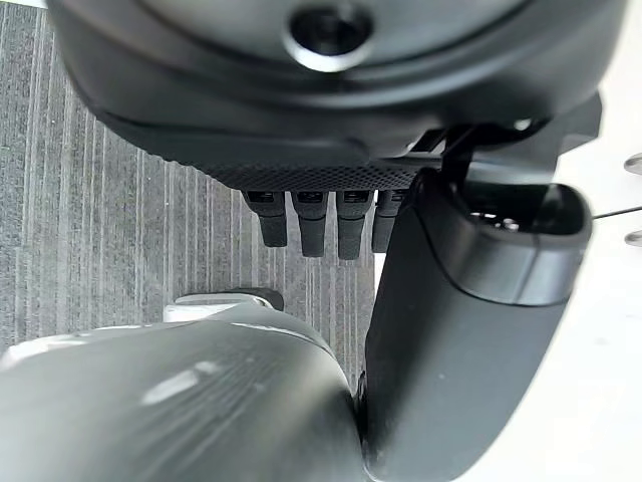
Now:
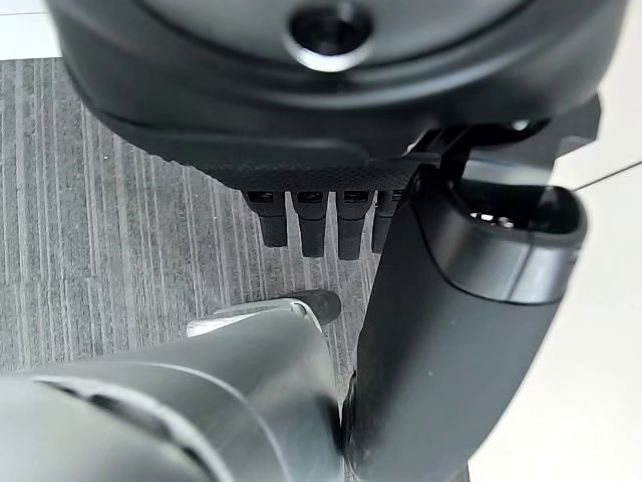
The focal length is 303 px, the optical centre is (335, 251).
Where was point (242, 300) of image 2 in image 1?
[185, 290]
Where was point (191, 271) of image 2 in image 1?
[134, 254]
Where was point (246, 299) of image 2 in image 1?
[189, 289]
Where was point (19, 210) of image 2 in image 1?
out of view
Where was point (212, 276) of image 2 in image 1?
[156, 262]
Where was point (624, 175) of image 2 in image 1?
hidden
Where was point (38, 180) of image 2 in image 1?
out of view
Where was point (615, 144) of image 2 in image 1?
hidden
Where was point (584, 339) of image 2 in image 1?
hidden
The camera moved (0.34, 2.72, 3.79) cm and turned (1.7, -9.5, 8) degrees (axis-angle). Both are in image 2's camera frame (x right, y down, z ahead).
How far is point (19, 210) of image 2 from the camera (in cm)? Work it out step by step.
In image 1: out of view, so can't triangulate
Estimated depth ≈ 49.6 cm
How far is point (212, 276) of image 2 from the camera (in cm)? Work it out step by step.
In image 1: (156, 262)
Lens distortion: small
Corrected for the turn = (156, 262) rotated by (-1.7, 9.5, -8) degrees = (221, 289)
Parallax in y = 289 − 276 = 13 px
Pixels from centre = 289 − 251 = 38 px
Depth = (focal length × move down − pixels from centre × move ahead) / parallax = (303 × 2.72 − 38 × 3.79) / 13 = (824.16 − 144.02) / 13 = 680.14 / 13 = 52.3 cm
